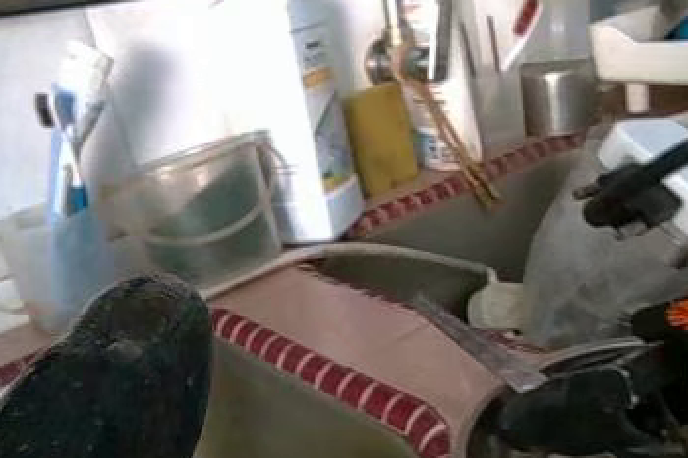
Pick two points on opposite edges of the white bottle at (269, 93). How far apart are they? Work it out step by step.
Actual size ~ 8.3 cm
Edge pixels: (228, 101), (334, 83)
Apparent size = sqrt((334 - 228)**2 + (101 - 83)**2) = 108 px
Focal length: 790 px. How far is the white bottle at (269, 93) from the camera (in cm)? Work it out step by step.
Depth = focal length * actual size / apparent size = 790 * 8.3 / 108 = 60.7 cm
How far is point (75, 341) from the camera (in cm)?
8.0
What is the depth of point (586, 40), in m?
0.83
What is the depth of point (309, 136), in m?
0.60
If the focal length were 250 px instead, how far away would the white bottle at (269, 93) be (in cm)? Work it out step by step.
Depth = focal length * actual size / apparent size = 250 * 8.3 / 108 = 19.2 cm
